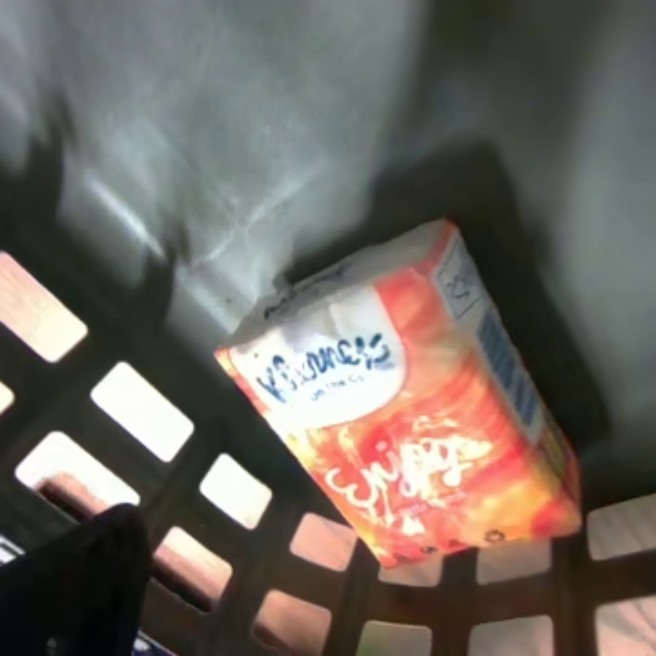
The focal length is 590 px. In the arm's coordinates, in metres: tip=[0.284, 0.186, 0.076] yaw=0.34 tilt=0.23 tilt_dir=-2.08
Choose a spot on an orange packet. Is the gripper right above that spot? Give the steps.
Orange packet: at (399, 410)
Where the gripper would land: (431, 417)
Error right in the picture ~ -0.006 m
Error up in the picture ~ 0.000 m
Picture right, in the arm's axes = (cos(yaw), sin(yaw)) = (cos(0.34), sin(0.34)) = (0.943, 0.333)
Picture up, in the arm's axes = (-sin(yaw), cos(yaw)) = (-0.333, 0.943)
Move = error right * picture right + error up * picture up = -0.006 * (0.943, 0.333) + 0.000 * (-0.333, 0.943) = (-0.006, -0.002) m
Goal = tip + move = (0.284, 0.186) + (-0.006, -0.002) = (0.278, 0.184) m
Length of the move = sqrt((-0.006)**2 + (-0.002)**2) = 0.006 m
Lined up (within 0.02 m)? 0.006 < 0.02, so yes
